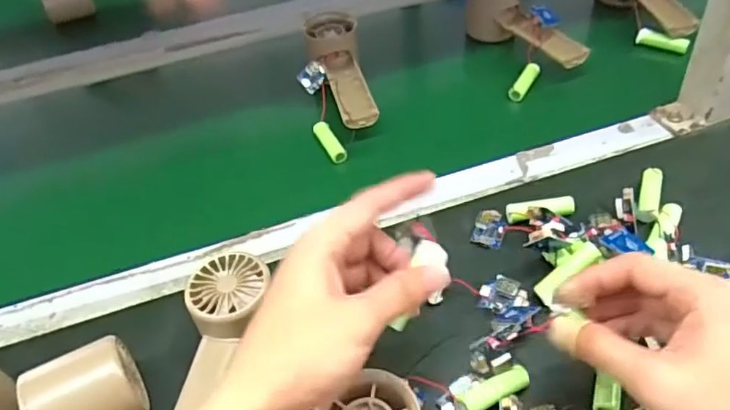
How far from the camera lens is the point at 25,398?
0.324 m

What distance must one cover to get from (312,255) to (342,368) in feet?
0.179

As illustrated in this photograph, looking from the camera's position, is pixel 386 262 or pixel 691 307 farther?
pixel 386 262

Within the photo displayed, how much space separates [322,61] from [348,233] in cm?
34.9

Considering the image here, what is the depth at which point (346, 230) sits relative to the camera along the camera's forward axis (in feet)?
0.960

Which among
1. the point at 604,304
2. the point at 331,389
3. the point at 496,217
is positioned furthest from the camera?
the point at 496,217

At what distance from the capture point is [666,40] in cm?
59.6

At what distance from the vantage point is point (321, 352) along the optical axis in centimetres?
24.9

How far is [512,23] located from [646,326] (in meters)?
0.407

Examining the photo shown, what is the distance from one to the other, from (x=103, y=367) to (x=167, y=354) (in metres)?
0.064

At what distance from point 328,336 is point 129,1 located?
121.8cm

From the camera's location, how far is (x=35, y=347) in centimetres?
42.4

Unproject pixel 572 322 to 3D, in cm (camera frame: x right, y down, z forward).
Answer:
(11.0, 6.2, 30.7)

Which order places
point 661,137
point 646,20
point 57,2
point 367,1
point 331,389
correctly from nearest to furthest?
point 331,389
point 661,137
point 646,20
point 57,2
point 367,1

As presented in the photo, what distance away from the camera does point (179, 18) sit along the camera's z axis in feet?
4.378

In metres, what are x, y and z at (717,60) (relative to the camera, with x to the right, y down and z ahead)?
(0.285, -0.117, 0.474)

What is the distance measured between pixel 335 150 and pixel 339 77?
3.40 inches

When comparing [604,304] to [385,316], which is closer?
[385,316]

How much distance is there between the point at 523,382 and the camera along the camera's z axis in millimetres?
350

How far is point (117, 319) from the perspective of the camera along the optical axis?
1.413ft

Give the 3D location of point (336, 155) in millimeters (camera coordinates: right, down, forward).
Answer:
(-26, -45, 530)

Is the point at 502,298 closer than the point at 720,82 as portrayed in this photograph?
Yes

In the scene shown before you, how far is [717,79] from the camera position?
18.94 inches
